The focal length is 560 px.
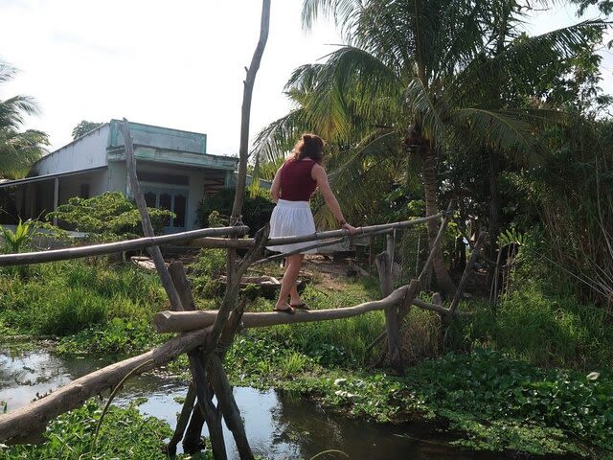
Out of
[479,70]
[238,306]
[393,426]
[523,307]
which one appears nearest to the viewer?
[238,306]

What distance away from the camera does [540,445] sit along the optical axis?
444cm

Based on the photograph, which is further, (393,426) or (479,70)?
(479,70)

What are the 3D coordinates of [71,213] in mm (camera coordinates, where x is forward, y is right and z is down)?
(10248, -4288, -306)

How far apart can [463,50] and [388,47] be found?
1247 mm

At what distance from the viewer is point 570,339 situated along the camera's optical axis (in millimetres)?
6637

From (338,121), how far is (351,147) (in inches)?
92.5

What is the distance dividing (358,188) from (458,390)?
5.23 metres

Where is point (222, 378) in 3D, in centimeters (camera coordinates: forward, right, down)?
(350, -52, 92)

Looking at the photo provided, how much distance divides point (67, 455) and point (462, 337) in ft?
15.7

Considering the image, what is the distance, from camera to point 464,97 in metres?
9.49

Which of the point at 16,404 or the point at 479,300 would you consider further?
the point at 479,300

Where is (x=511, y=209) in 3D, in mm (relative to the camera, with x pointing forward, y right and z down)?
(10618, 3927, -394)

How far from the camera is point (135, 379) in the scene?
5.81 meters

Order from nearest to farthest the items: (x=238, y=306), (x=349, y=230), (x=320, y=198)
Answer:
(x=238, y=306), (x=349, y=230), (x=320, y=198)

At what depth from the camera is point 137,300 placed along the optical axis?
846 cm

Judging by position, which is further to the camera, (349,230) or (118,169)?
(118,169)

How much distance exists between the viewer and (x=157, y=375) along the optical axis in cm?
603

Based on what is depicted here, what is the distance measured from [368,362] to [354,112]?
5.07 m

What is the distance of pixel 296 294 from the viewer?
172 inches

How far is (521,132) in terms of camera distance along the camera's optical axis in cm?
814

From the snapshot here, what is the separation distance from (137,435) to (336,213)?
2120mm

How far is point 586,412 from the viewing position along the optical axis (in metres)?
4.75
